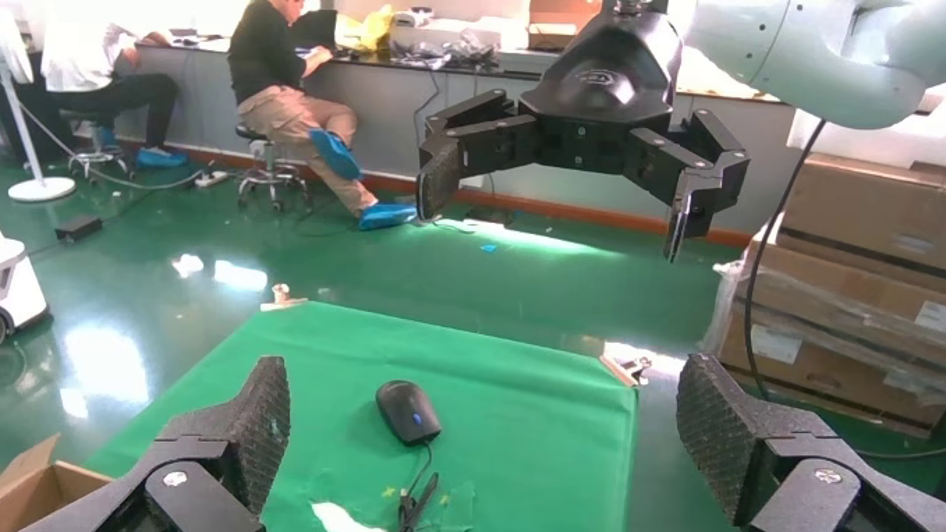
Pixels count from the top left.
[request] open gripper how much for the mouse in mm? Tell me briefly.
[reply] About 58 mm across.
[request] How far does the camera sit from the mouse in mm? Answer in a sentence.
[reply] The mouse sits about 721 mm away.
